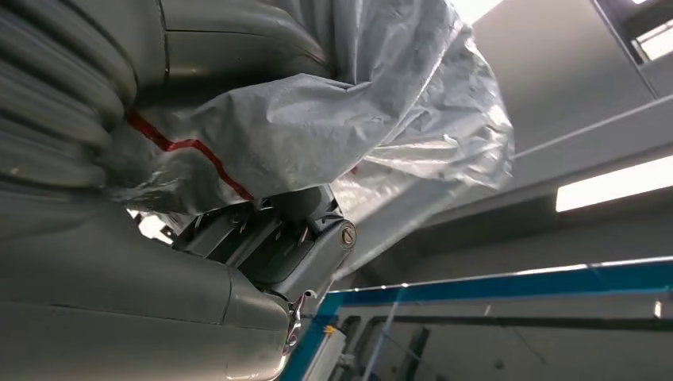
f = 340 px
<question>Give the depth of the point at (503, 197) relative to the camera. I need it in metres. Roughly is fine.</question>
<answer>1.93 m</answer>
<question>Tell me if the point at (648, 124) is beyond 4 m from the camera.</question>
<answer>nope</answer>
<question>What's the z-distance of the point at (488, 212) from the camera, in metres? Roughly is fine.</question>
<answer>1.95 m</answer>
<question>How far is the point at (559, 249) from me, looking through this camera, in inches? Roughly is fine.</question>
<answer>71 in</answer>
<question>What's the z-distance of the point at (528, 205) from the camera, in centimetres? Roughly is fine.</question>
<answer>184 cm</answer>
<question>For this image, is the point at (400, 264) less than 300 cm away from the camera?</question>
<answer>yep</answer>
